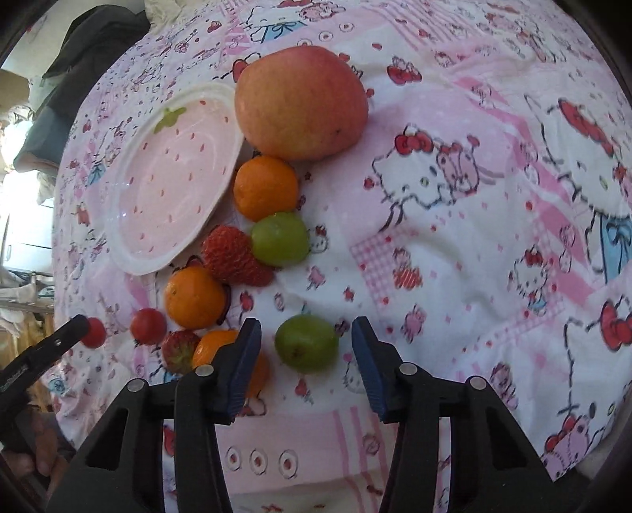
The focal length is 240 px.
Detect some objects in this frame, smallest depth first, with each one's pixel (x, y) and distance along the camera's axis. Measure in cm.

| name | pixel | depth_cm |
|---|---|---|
| green grape | [306, 343] | 11.0 |
| small orange | [206, 350] | 11.9 |
| green grape | [279, 239] | 12.8 |
| red strawberry | [178, 348] | 13.0 |
| small orange | [264, 186] | 13.1 |
| small orange | [193, 299] | 13.6 |
| red strawberry | [226, 252] | 13.6 |
| red cherry tomato | [148, 326] | 16.0 |
| pink strawberry plate | [178, 165] | 20.8 |

